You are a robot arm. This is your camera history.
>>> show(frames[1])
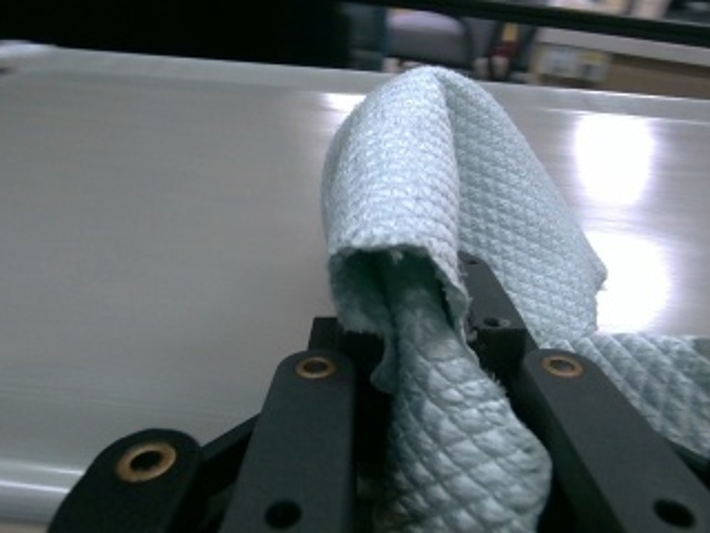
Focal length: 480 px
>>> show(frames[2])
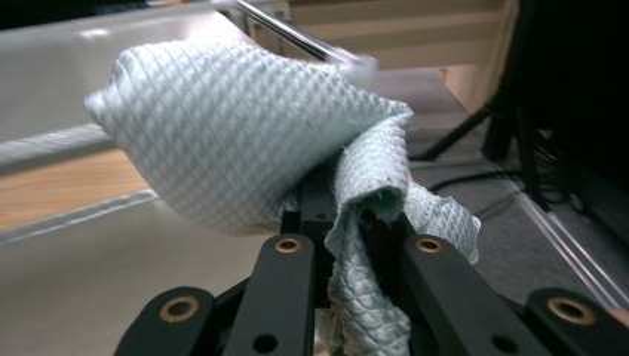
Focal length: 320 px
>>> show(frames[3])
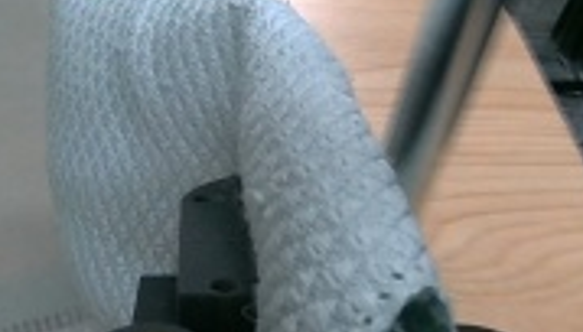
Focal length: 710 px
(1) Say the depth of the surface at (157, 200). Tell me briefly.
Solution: About 4 inches.
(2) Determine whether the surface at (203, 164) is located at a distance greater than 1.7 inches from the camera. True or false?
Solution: true
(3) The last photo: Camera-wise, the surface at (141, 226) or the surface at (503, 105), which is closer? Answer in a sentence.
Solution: I'd say the surface at (141, 226).
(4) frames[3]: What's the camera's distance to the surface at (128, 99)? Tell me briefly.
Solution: Looks like 4 inches.
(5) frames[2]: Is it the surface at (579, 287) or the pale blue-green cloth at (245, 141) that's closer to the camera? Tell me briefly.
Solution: Closer: the pale blue-green cloth at (245, 141)
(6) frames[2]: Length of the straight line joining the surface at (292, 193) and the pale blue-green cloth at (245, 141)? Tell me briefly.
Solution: Straight line: 1 inch.
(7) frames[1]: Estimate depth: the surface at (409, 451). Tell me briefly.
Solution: 3 inches or so.
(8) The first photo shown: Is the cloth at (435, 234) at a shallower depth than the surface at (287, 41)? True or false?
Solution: true
